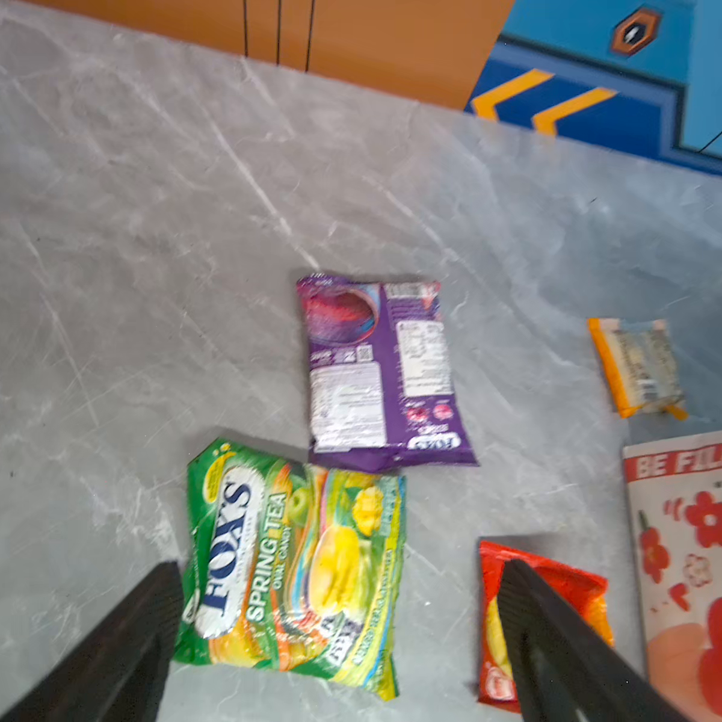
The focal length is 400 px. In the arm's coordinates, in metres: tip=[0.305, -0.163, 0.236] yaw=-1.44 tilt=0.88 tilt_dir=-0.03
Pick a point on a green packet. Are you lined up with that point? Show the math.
Green packet: at (298, 530)
Where the gripper would land, going straight down: (280, 556)
Error right in the picture ≈ 0.012 m
Error up in the picture ≈ 0.016 m
Picture right, in the arm's axes = (cos(yaw), sin(yaw)) = (cos(-1.44), sin(-1.44)) = (0.130, -0.991)
Picture up, in the arm's axes = (-sin(yaw), cos(yaw)) = (0.991, 0.130)
Move = error right × picture right + error up × picture up = 0.012 × (0.130, -0.991) + 0.016 × (0.991, 0.130) = (0.017, -0.010) m
Goal = tip + move = (0.305, -0.163) + (0.017, -0.010) = (0.322, -0.173) m
Distance to move = √(0.017² + (-0.010)²) = 0.01972 m
Lined up (within 0.02 m)? 0.01972 < 0.02, so yes
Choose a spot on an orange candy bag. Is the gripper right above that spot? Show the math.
Orange candy bag: at (583, 588)
Where the gripper would land, going straight down: (280, 556)
Error right in the picture ≈ 0.210 m
Error up in the picture ≈ -0.021 m
Picture right, in the arm's axes = (cos(yaw), sin(yaw)) = (cos(-1.44), sin(-1.44)) = (0.130, -0.991)
Picture up, in the arm's axes = (-sin(yaw), cos(yaw)) = (0.991, 0.130)
Move = error right × picture right + error up × picture up = 0.210 × (0.130, -0.991) + (-0.021) × (0.991, 0.130) = (0.006, -0.211) m
Goal = tip + move = (0.305, -0.163) + (0.006, -0.211) = (0.311, -0.374) m
Distance to move = √(0.006² + (-0.211)²) = 0.211 m
Lined up (within 0.02 m)? 0.211 ≥ 0.02, so no
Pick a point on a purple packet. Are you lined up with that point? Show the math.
Purple packet: at (386, 417)
Where the gripper would land, going straight down: (280, 556)
Error right in the picture ≈ 0.079 m
Error up in the picture ≈ 0.094 m
Picture right, in the arm's axes = (cos(yaw), sin(yaw)) = (cos(-1.44), sin(-1.44)) = (0.130, -0.991)
Picture up, in the arm's axes = (-sin(yaw), cos(yaw)) = (0.991, 0.130)
Move = error right × picture right + error up × picture up = 0.079 × (0.130, -0.991) + 0.094 × (0.991, 0.130) = (0.103, -0.066) m
Goal = tip + move = (0.305, -0.163) + (0.103, -0.066) = (0.408, -0.229) m
Distance to move = √(0.103² + (-0.066)²) = 0.122 m
Lined up (within 0.02 m)? 0.122 ≥ 0.02, so no
